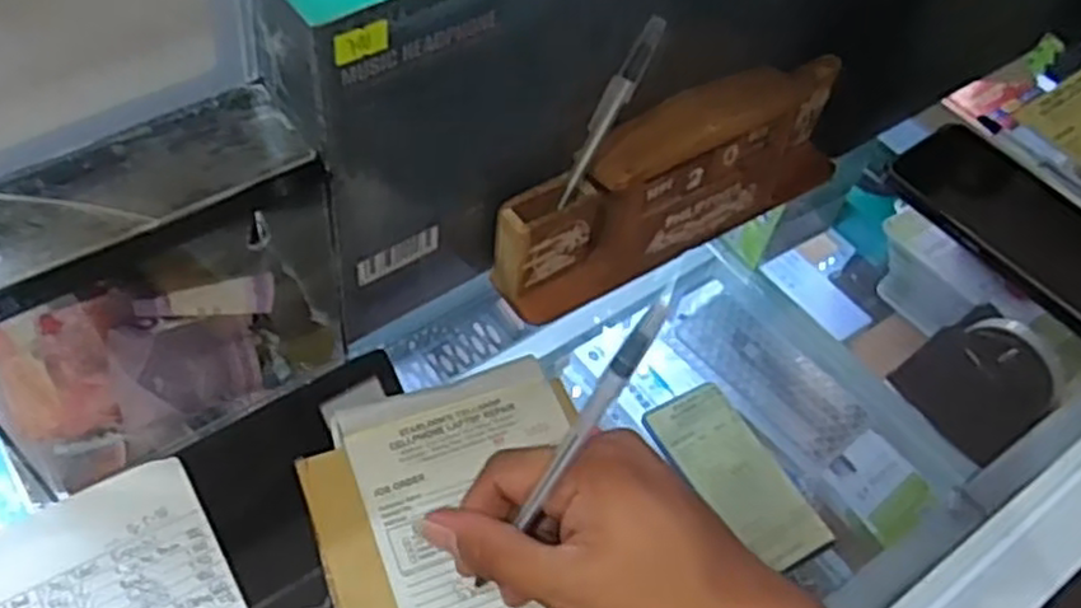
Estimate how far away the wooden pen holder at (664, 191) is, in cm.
48.5
